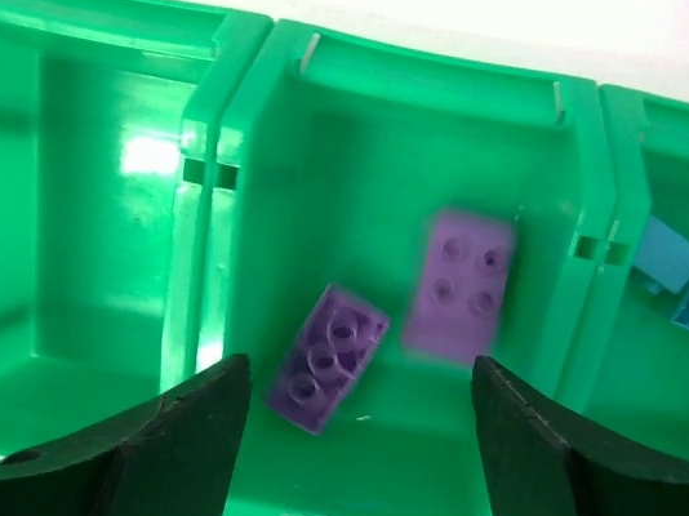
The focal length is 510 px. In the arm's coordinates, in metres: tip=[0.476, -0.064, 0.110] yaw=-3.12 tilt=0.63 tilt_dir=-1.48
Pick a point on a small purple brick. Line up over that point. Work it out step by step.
Small purple brick: at (342, 333)
Spot straight below the gripper: (377, 296)
Offset right in the picture ~ -0.014 m
Offset up in the picture ~ -0.014 m
Picture right, in the arm's axes = (cos(yaw), sin(yaw)) = (cos(-3.12), sin(-3.12)) = (-1.000, -0.022)
Picture up, in the arm's axes = (-sin(yaw), cos(yaw)) = (0.022, -1.000)
Move = offset right * picture right + offset up * picture up = -0.014 * (-1.000, -0.022) + (-0.014) * (0.022, -1.000) = (0.014, 0.014) m
Goal = tip + move = (0.476, -0.064) + (0.014, 0.014) = (0.490, -0.050) m
Distance to move = sqrt(0.014**2 + 0.014**2) = 0.01980 m
Lined up already (within 0.02 m)? 0.01980 < 0.02, so yes
